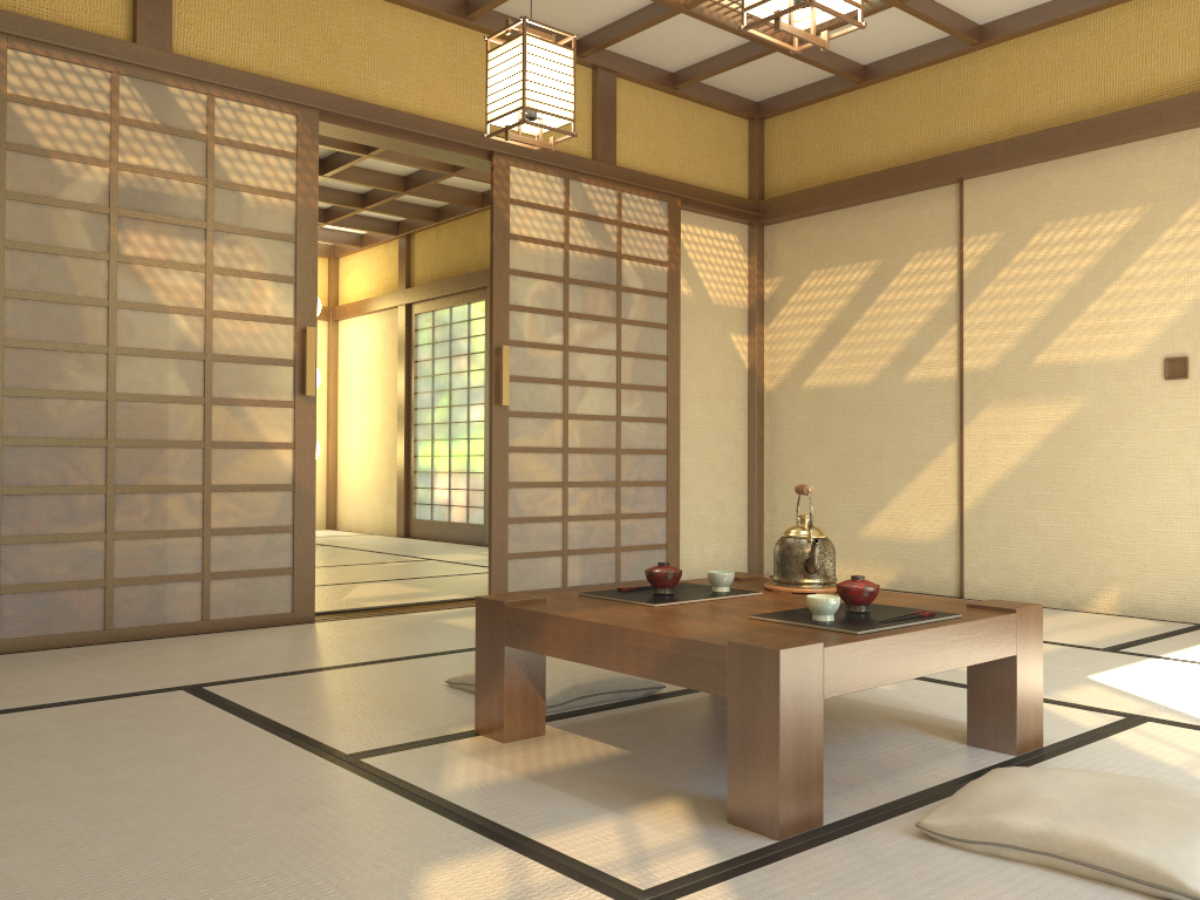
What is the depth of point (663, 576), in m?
2.716
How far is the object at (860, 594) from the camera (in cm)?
243.5
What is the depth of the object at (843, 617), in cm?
238.2
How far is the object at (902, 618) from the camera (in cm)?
233.6
